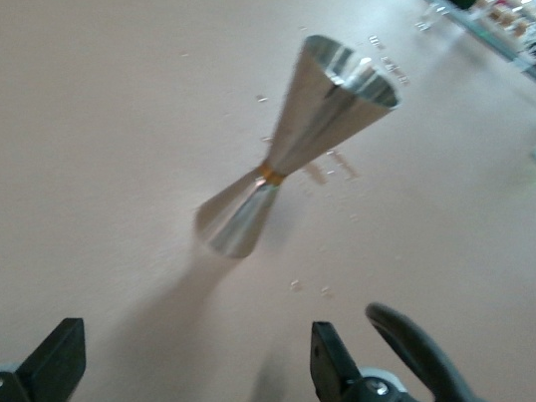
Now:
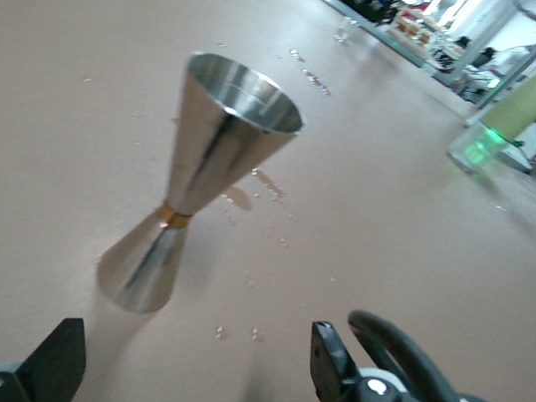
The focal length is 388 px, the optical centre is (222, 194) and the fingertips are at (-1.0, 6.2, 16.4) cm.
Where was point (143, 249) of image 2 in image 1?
[239, 202]
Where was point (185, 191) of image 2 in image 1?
[287, 152]
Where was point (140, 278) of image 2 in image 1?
[234, 226]
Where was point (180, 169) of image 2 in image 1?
[285, 132]
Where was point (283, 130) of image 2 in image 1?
[382, 104]
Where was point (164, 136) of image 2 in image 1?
[251, 110]
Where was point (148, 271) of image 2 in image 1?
[242, 221]
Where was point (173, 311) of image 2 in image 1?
[255, 261]
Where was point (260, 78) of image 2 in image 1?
[362, 60]
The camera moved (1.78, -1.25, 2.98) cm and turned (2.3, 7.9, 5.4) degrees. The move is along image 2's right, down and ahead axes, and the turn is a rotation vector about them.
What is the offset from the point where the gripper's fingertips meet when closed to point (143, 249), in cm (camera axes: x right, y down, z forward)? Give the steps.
Same point in image 1: (239, 202)
Lens distortion: small
With the camera's turn undone = (239, 202) rotated by (-2.3, -7.9, -5.4) degrees = (187, 219)
Shift in x = 187 − 143 = 44 px
Pixels from centre = 187 − 222 = -35 px
Depth = (focal length × move right − pixels from centre × move ahead) / shift = (388 × 1.78 − (-35) × 2.98) / 44 = (690.64 − (-104.3)) / 44 = 794.94 / 44 = 18.1 cm
Right of the camera = (x − centre x) × depth / focal length = (143 − 222) × 18.1 / 388 = -3.7 cm
Down from the camera = (y − centre y) × depth / focal length = (249 − 194) × 18.1 / 388 = 2.6 cm
From the fingertips = (right, down, depth) − fingertips = (-3.7, 2.6, 18.1) − (-1.0, 6.2, 16.4) = (-2.7, -3.6, 1.7) cm
Between the fingers? no
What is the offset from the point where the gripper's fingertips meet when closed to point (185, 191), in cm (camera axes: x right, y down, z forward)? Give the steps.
Same point in image 1: (287, 152)
Lens distortion: small
With the camera's turn undone = (287, 152) rotated by (-2.3, -7.9, -5.4) degrees = (229, 165)
Shift in x = 229 − 185 = 44 px
Pixels from centre = 229 − 222 = 7 px
Depth = (focal length × move right − pixels from centre × move ahead) / shift = (388 × 1.78 − 7 × 2.98) / 44 = (690.64 − 20.86) / 44 = 669.78 / 44 = 15.2 cm
Right of the camera = (x − centre x) × depth / focal length = (185 − 222) × 15.2 / 388 = -1.4 cm
Down from the camera = (y − centre y) × depth / focal length = (191 − 194) × 15.2 / 388 = -0.1 cm
From the fingertips = (right, down, depth) − fingertips = (-1.4, -0.1, 15.2) − (-1.0, 6.2, 16.4) = (-0.4, -6.3, -1.2) cm
Between the fingers? no
